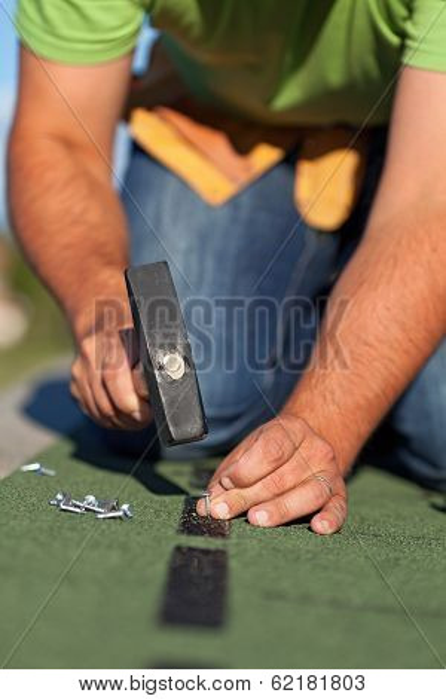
Please report the distance between the lens and the hammer at [165, 354]. I need it in metres. Return JSON.
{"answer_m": 0.800}
